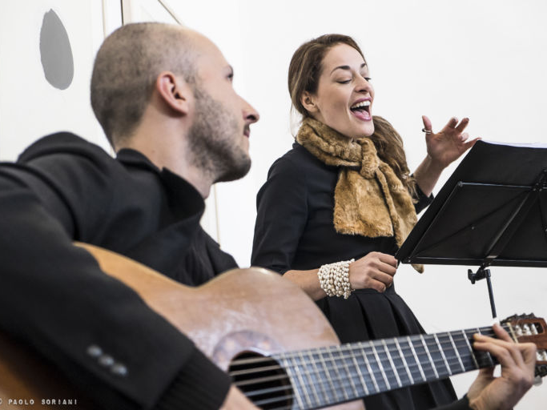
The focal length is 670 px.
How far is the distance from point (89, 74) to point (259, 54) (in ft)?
6.55

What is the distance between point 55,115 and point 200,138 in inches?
38.1

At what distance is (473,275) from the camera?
1.91 m

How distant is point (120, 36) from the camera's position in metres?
1.28

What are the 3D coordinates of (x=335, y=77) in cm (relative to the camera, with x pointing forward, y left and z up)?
(213, -20, 41)

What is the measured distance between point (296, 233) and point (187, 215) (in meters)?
0.77

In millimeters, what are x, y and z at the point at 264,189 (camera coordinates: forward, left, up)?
(1912, 25, 45)

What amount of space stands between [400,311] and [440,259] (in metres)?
0.18

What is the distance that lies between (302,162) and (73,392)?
1.23 meters

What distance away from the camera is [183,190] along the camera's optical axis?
1.07m

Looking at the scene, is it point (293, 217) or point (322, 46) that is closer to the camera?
point (293, 217)

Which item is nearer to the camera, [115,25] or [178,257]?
[178,257]

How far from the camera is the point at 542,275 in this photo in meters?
3.49

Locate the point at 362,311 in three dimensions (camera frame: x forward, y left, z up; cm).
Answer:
(178, -24, -28)

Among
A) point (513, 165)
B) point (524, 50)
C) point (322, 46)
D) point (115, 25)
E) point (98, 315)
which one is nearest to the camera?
point (98, 315)

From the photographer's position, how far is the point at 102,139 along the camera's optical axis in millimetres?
2358

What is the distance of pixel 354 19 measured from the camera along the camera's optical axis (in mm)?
3993

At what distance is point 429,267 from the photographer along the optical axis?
3646 millimetres

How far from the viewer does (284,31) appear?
4110mm

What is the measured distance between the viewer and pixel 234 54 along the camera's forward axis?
13.4 ft

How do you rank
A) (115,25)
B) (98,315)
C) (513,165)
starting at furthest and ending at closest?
(115,25) > (513,165) > (98,315)

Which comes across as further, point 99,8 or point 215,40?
point 215,40

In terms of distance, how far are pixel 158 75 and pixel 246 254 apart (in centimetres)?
272
